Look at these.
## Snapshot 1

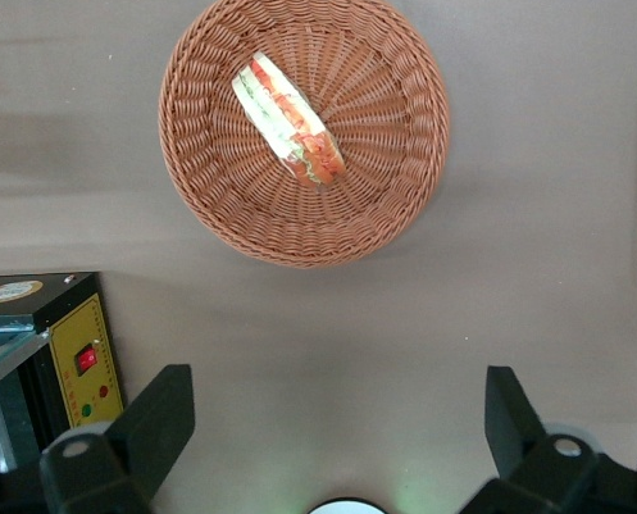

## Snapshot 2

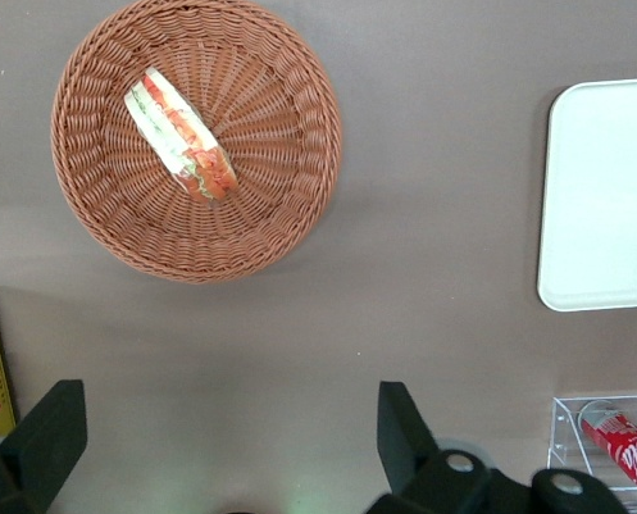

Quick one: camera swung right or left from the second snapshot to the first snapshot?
Left.
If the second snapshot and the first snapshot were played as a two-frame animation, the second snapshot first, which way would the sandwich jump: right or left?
Right.
